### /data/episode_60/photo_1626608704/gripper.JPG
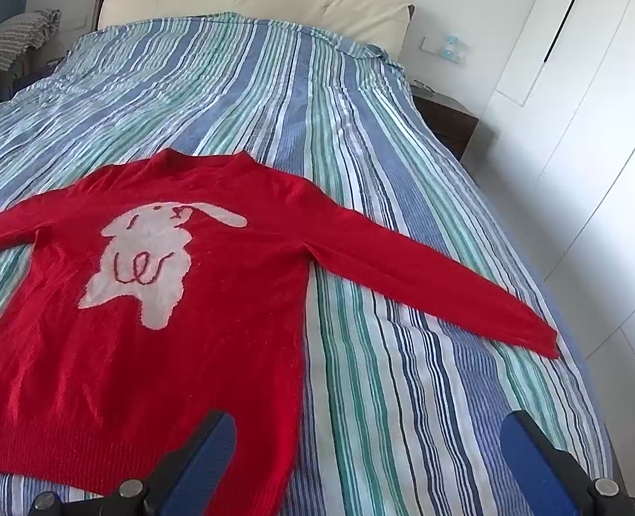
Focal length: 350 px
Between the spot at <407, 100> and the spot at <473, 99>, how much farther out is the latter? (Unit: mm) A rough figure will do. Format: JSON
{"value_mm": 559}
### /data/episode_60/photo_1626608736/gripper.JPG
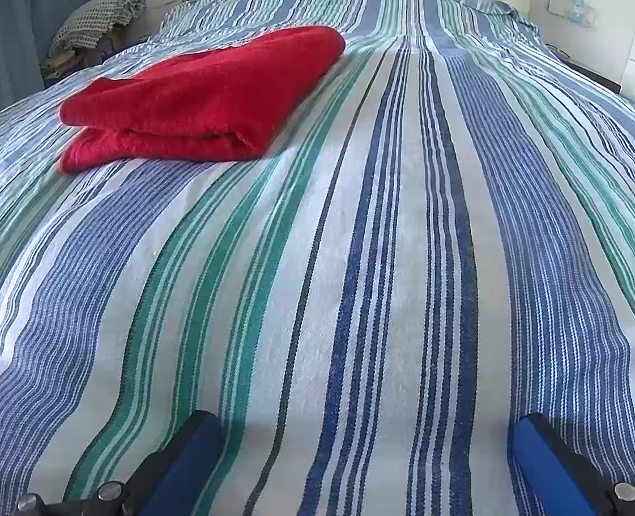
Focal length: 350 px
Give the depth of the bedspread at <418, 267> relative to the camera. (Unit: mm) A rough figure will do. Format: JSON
{"value_mm": 116}
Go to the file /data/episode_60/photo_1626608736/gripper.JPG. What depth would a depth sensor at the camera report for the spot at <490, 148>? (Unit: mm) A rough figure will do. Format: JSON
{"value_mm": 189}
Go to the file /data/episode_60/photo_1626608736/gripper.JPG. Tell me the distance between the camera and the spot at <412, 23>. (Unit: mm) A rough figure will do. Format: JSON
{"value_mm": 900}
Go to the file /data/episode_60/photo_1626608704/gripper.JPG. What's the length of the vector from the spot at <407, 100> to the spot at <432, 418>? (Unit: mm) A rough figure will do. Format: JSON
{"value_mm": 1247}
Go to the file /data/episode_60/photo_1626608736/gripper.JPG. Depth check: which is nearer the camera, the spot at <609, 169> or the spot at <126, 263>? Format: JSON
{"value": "spot at <126, 263>"}
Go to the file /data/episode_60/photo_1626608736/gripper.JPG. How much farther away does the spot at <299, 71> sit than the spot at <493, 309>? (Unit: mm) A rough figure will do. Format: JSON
{"value_mm": 131}
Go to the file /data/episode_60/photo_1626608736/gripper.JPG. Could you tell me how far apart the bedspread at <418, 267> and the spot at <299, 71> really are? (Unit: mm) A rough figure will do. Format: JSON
{"value_mm": 195}
